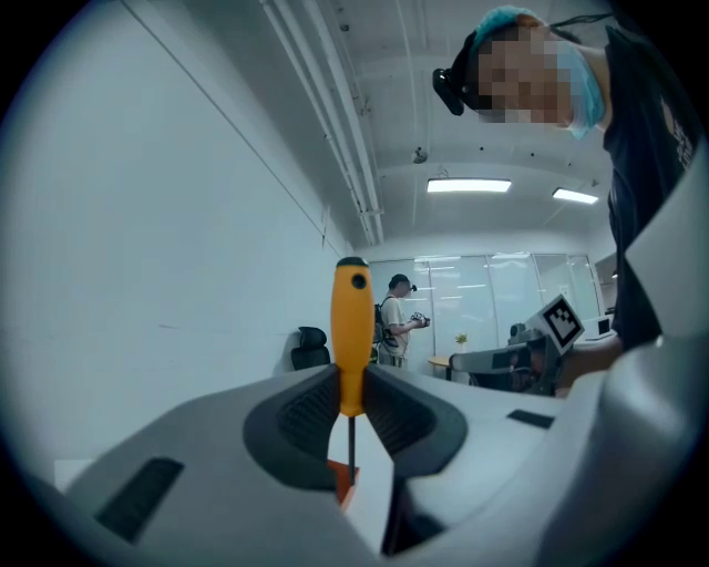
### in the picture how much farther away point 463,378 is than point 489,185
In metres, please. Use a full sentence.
Along the optical axis, point 463,378 lies beyond point 489,185 by 0.43 m.

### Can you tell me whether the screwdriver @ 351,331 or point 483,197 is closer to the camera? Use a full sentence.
Between the screwdriver @ 351,331 and point 483,197, the one that comes first in depth is the screwdriver @ 351,331.

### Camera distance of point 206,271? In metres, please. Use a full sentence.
In this image, the depth of point 206,271 is roughly 0.60 m.

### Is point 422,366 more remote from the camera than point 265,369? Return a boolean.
True

